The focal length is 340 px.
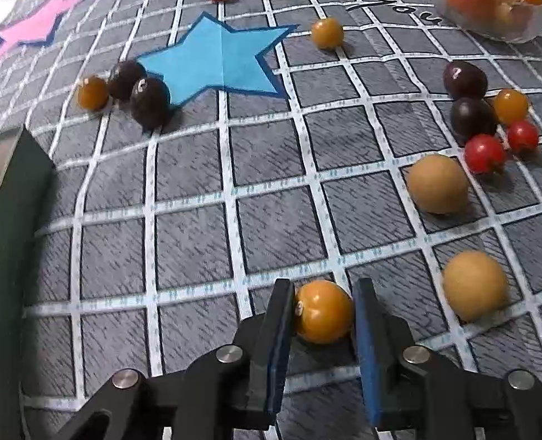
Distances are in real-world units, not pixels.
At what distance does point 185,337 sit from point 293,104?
0.430 ft

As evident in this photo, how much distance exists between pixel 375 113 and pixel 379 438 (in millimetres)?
157

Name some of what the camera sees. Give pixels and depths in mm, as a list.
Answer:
- grey checked cloth [208, 177]: 164 mm
- orange cherry tomato [324, 312]: 107 mm
- blue star [214, 60]: 213 mm

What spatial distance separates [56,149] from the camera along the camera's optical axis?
18.8 centimetres

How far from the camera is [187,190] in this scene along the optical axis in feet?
0.530

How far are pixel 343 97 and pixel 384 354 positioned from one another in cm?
14.7

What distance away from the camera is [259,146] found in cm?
17.0

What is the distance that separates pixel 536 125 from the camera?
6.49 inches

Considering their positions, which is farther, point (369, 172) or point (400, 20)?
point (400, 20)

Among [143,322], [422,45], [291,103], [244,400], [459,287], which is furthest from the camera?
[422,45]

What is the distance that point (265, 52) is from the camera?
21.3cm

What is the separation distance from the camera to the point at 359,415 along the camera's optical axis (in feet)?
0.351

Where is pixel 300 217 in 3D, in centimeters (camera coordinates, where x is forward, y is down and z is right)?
(14.9, -0.1, 1.3)

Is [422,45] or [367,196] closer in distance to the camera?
[367,196]

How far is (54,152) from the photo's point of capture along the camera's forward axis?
18.7 centimetres

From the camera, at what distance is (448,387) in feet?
0.202

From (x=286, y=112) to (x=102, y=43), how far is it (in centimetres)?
19.9

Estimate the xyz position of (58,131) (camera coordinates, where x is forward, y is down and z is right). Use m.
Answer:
(0.197, -0.057, -0.148)
